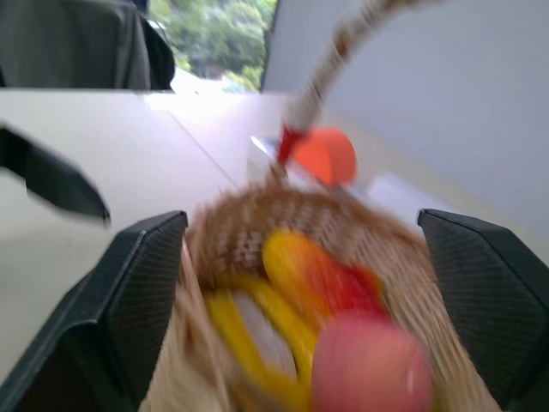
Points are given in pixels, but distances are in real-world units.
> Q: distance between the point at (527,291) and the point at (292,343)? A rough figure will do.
In the real scene, the point at (527,291) and the point at (292,343) are separated by 7 inches, point to point.
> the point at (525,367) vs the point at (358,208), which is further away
For the point at (525,367) versus the point at (358,208), the deeper object is the point at (358,208).
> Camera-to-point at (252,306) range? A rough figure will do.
The point at (252,306) has a depth from the camera of 10 inches.
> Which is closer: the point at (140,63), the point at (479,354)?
In the comparison between the point at (140,63) and the point at (479,354), the closer to the camera is the point at (479,354).
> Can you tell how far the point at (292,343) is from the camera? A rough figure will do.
From the viewpoint of this photo, the point at (292,343) is 9 inches away.
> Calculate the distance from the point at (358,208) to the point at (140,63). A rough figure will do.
The actual distance between the point at (358,208) and the point at (140,63) is close to 31 inches.
